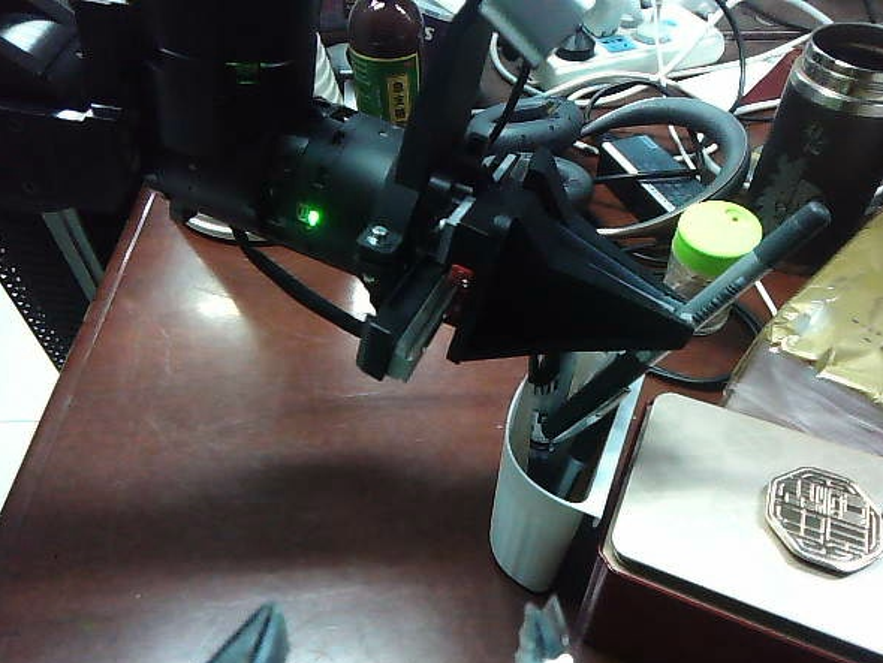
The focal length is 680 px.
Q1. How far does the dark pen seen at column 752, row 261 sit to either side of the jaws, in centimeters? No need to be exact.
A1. Looks like 10 cm right.

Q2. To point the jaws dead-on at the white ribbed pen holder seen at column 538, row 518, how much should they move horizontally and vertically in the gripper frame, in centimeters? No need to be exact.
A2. It's 4 cm right and 13 cm down.

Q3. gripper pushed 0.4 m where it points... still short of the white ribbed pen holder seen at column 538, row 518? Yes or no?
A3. No

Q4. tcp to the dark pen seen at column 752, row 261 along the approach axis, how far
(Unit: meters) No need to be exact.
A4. 0.15 m in the pointing direction.

